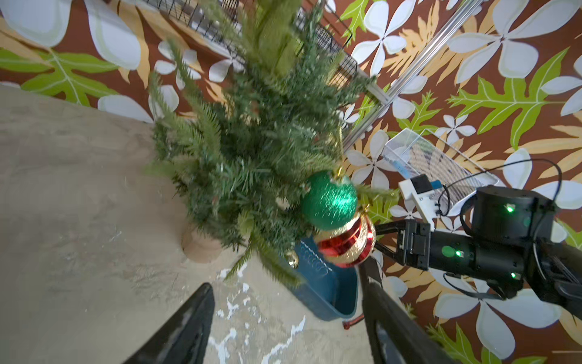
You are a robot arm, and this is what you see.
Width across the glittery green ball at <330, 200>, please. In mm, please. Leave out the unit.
49
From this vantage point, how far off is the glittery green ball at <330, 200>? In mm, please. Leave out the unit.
187
